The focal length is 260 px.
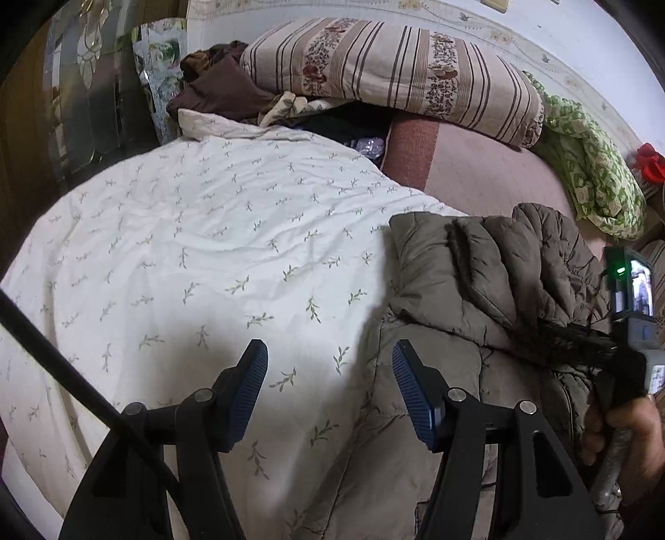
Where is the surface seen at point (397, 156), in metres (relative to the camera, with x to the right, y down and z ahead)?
(0.153, -0.278, 0.526)

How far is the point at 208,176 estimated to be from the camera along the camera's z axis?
15.43 inches

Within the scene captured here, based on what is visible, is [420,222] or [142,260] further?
[420,222]

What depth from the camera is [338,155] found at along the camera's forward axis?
0.506 meters

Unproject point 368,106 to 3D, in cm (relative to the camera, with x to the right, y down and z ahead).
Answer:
(9.7, -44.1, 54.7)

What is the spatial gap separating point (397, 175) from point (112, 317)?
1.902ft

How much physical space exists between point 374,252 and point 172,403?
0.277m

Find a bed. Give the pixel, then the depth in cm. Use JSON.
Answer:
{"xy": [277, 228], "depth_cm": 31.6}

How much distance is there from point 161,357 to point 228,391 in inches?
5.41

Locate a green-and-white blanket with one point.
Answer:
(594,175)

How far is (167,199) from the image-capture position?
0.329 m

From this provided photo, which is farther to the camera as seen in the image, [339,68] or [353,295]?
[339,68]

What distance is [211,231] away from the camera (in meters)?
0.291

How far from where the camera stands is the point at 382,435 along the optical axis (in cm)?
12.7

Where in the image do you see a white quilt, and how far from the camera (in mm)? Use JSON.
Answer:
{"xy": [207, 249], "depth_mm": 267}

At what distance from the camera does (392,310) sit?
0.223 metres

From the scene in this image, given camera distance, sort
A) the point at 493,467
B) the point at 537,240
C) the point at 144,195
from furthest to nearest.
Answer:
the point at 144,195, the point at 537,240, the point at 493,467

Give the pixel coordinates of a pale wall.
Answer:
(560, 37)

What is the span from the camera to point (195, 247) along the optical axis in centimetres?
26.4

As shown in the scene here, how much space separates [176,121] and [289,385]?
825 mm

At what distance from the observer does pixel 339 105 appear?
0.538 metres
